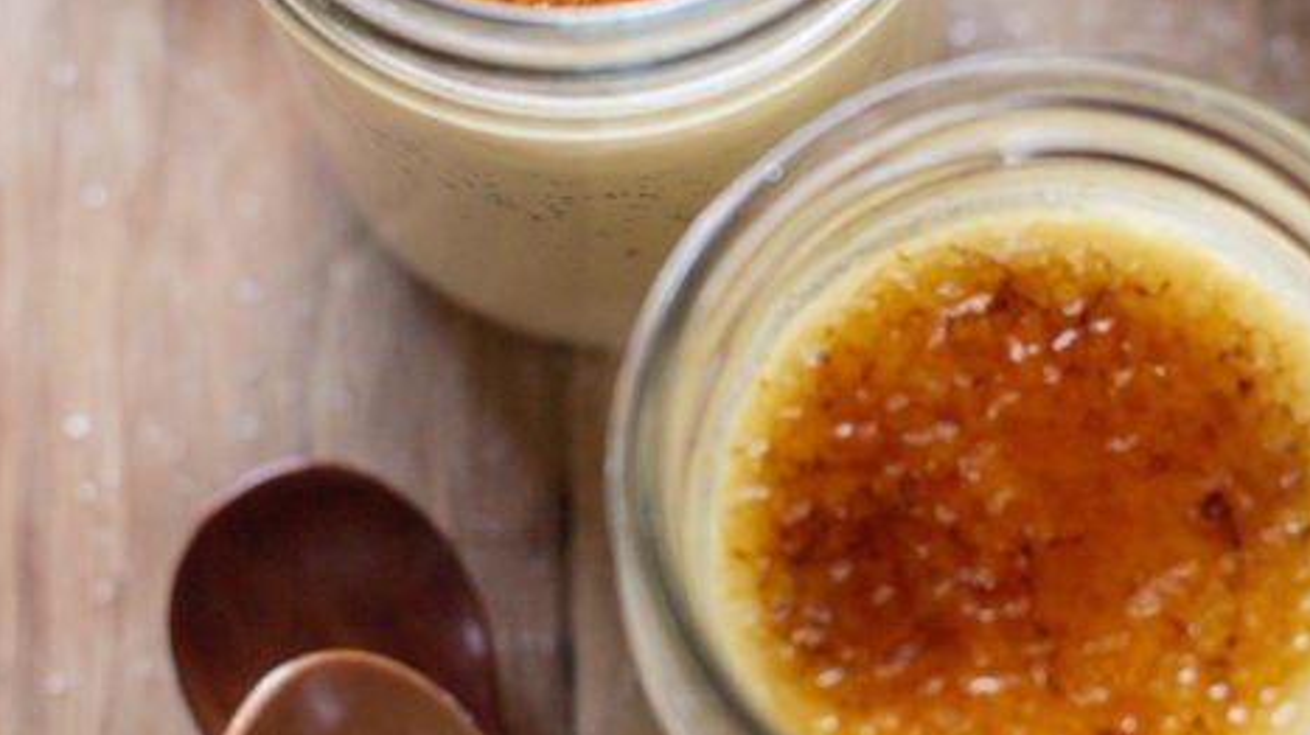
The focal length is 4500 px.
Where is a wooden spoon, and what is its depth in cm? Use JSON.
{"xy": [323, 590], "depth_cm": 44.6}
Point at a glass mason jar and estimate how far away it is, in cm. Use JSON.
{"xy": [663, 71], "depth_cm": 39.2}
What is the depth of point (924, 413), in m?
0.404
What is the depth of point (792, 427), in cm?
40.5
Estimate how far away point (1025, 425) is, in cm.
40.3
